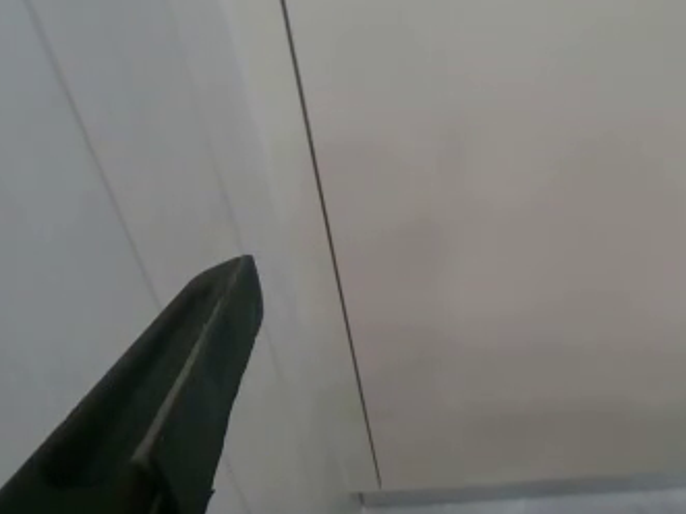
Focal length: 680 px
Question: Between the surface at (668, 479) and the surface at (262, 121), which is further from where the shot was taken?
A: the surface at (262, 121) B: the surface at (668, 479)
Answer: B

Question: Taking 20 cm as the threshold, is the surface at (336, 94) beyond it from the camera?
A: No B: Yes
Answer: B

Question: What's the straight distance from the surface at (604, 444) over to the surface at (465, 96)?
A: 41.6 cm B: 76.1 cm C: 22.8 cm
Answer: A

